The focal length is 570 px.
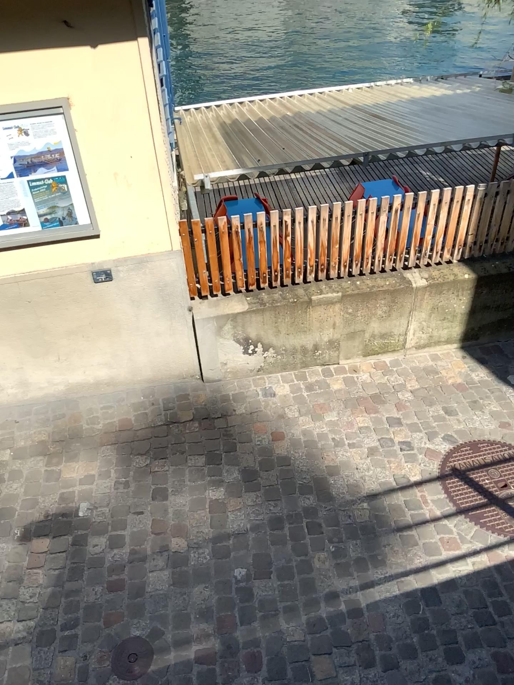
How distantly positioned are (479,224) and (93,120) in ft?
8.40

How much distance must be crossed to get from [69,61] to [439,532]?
10.1ft

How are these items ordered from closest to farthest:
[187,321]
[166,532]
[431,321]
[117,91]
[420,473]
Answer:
[117,91]
[166,532]
[420,473]
[187,321]
[431,321]

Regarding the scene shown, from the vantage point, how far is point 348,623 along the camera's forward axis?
2.70 meters

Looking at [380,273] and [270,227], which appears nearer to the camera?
[270,227]

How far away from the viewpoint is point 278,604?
2.78 metres

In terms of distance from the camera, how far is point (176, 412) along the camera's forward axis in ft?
12.6

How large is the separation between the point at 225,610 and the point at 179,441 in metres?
1.17

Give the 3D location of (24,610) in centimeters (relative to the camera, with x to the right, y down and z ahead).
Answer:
(-114, 131, 277)

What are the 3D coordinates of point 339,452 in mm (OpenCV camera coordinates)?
(518, 706, 3598)

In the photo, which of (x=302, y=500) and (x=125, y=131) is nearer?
(x=125, y=131)

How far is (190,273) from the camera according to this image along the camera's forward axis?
352cm

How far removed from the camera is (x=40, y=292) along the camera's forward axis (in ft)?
11.1

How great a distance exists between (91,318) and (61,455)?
87cm

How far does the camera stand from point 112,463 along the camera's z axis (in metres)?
3.51

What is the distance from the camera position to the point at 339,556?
2.99 meters

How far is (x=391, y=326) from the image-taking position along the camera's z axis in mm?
4105

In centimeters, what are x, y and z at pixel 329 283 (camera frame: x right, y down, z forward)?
(48, -38, 382)

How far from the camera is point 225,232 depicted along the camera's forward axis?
3453 mm

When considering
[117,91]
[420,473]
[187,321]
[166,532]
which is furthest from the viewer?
[187,321]

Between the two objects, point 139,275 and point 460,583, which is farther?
point 139,275

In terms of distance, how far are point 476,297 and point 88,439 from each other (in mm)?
2882

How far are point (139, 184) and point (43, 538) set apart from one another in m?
2.00
